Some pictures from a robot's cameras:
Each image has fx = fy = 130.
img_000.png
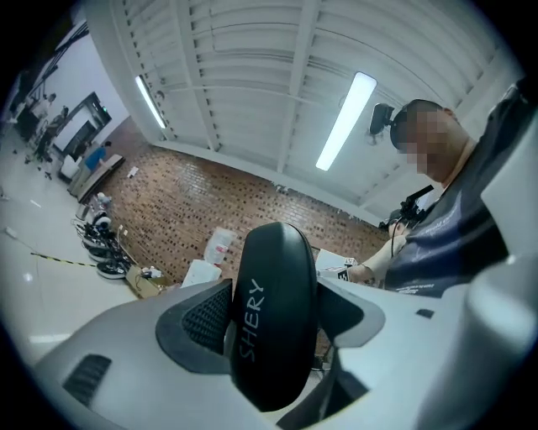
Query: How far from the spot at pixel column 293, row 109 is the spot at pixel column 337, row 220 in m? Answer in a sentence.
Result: Taking depth into account, the spot at pixel column 337, row 220 and the spot at pixel column 293, row 109 are 1.9 metres apart.
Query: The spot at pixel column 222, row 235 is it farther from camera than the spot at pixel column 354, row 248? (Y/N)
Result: N
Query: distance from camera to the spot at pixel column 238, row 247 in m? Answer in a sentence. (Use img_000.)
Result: The distance from the camera to the spot at pixel column 238, row 247 is 1.8 metres.
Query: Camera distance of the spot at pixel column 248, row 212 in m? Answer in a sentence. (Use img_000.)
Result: Seen from the camera, the spot at pixel column 248, row 212 lies at a depth of 2.0 metres.
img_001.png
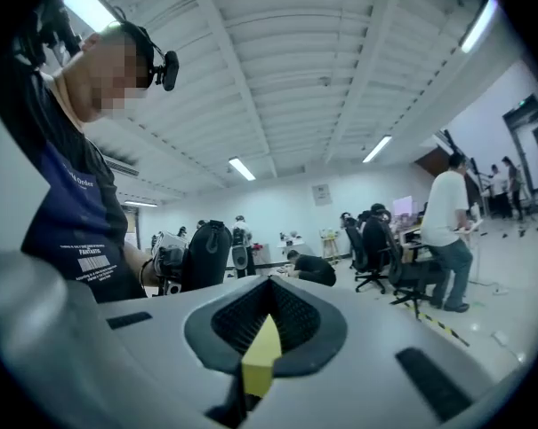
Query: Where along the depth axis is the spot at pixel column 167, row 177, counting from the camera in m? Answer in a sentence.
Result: Seen from the camera, the spot at pixel column 167, row 177 lies at a depth of 3.4 metres.
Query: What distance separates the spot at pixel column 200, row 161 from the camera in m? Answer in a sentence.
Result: The image puts the spot at pixel column 200, row 161 at a depth of 3.0 metres.
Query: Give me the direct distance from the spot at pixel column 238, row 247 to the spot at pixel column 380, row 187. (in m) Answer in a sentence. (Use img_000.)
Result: Measured in 3D, the distance from the spot at pixel column 238, row 247 to the spot at pixel column 380, row 187 is 2.6 metres.
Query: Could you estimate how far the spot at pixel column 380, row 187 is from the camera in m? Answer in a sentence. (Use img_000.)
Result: Seen from the camera, the spot at pixel column 380, row 187 lies at a depth of 1.8 metres.
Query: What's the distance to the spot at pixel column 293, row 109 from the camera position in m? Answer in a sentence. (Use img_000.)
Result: The camera's distance to the spot at pixel column 293, row 109 comes out to 1.3 metres.
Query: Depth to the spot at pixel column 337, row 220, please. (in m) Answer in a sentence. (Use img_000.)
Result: Judging by eye, the spot at pixel column 337, row 220 is 2.1 metres from the camera.
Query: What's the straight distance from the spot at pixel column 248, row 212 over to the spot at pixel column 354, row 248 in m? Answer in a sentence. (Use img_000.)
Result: The 3D distance between the spot at pixel column 248, row 212 and the spot at pixel column 354, row 248 comes to 1.9 metres.
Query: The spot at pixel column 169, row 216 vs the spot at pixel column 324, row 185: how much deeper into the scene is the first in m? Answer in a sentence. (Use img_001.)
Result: The depth of the spot at pixel column 169, row 216 exceeds that of the spot at pixel column 324, row 185 by 1.3 metres.
